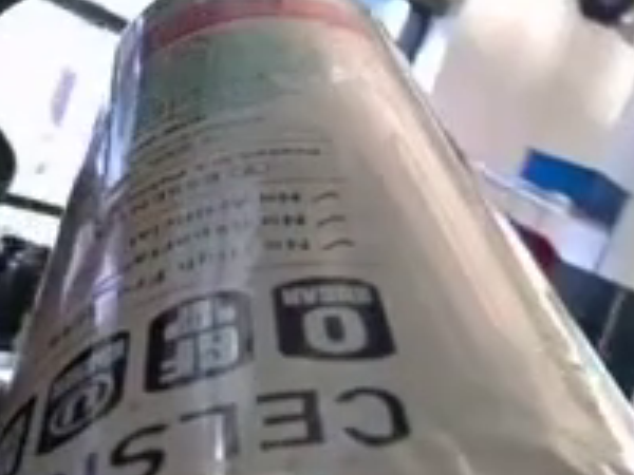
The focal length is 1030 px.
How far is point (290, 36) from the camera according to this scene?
13.9 cm

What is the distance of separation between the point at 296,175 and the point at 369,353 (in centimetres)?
3.0

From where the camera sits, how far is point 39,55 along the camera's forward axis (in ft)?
14.06

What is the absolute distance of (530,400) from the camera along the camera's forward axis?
0.07m

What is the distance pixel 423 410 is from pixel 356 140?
0.05m

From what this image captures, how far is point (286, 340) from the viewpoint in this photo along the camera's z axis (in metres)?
0.08

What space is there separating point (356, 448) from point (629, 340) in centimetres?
386.7

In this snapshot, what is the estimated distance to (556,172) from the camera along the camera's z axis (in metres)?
5.45

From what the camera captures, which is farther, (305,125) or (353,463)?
(305,125)

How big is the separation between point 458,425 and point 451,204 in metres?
0.04

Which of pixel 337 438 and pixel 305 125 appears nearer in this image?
pixel 337 438

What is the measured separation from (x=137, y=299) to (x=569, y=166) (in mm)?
5500

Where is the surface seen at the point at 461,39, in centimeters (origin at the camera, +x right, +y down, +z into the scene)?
(69.8, -97.2, 536.8)

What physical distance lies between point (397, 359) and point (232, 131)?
0.04 m

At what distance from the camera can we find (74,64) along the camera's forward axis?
4.33 m

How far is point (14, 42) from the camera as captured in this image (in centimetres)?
424.8

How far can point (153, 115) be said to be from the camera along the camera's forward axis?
124 mm

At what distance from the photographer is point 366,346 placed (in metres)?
0.08

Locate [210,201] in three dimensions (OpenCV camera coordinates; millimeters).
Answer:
(-10, -3, 98)

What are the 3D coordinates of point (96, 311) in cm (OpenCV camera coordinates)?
(-1.9, 0.6, 8.7)
